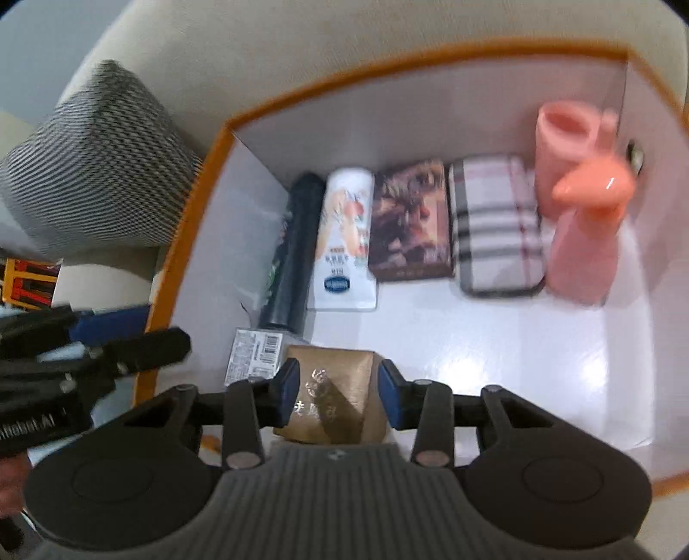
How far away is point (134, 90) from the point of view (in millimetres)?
186

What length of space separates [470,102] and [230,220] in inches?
7.25

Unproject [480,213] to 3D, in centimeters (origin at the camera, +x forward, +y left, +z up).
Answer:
(19.6, -8.8, 5.4)

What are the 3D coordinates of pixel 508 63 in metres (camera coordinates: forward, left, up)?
(0.132, -0.092, 0.133)

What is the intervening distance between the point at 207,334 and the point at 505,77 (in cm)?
24.7

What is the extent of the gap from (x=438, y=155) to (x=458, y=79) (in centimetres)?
7.0

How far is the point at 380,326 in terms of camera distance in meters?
0.224

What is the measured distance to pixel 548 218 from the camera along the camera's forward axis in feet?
0.600

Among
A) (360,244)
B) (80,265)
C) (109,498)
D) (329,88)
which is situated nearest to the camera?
(109,498)

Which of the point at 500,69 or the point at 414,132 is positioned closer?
the point at 500,69

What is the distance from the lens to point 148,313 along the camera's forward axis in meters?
0.163

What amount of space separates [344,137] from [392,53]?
0.269 ft

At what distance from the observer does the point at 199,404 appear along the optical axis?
8.1 cm

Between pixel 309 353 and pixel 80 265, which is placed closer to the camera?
pixel 309 353

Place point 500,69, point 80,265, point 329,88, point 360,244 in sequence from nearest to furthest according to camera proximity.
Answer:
point 500,69
point 329,88
point 360,244
point 80,265

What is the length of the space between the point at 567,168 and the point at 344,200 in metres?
0.164

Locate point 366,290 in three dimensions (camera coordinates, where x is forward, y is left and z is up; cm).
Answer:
(23.1, -1.3, 0.4)

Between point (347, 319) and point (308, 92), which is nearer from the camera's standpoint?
point (308, 92)

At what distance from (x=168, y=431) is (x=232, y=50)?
0.955 feet

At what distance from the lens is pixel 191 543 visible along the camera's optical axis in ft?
0.108

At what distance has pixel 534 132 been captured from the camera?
0.563 feet

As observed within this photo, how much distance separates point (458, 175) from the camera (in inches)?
8.42

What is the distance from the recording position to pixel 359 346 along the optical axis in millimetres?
225
